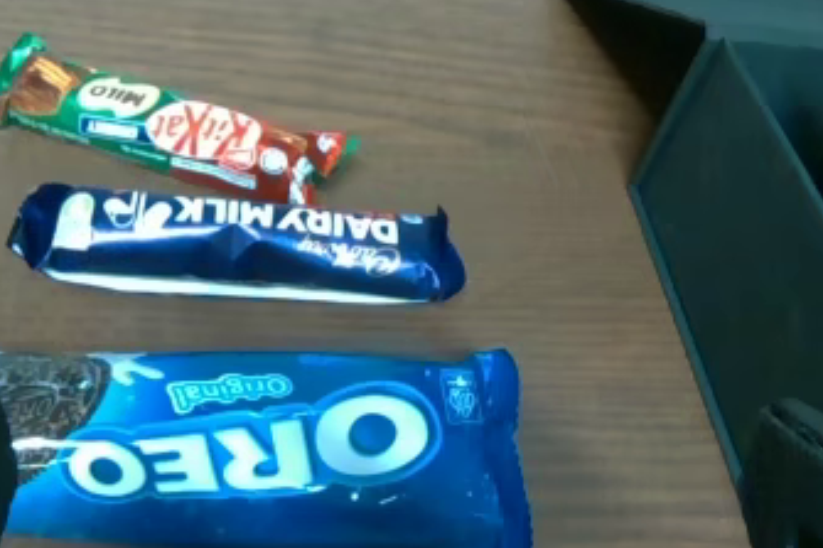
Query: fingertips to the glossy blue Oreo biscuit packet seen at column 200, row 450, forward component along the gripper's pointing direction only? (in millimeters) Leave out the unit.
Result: 65
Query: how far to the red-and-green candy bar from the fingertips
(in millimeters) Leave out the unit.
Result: 202
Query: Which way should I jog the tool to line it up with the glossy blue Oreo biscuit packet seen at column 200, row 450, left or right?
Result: left
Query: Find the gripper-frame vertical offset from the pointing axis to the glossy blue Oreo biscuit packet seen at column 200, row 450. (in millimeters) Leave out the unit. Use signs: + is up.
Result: -70
